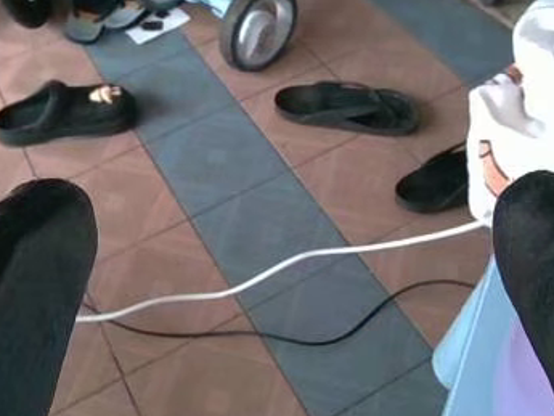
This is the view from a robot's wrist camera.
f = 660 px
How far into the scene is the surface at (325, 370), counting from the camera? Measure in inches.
About 35.4 in.
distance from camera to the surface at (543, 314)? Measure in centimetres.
About 8.9 cm.
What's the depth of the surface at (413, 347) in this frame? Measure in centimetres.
About 90.4 cm.
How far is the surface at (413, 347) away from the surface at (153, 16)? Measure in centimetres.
About 83.7 cm.
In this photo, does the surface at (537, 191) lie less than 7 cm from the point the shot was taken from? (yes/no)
No.
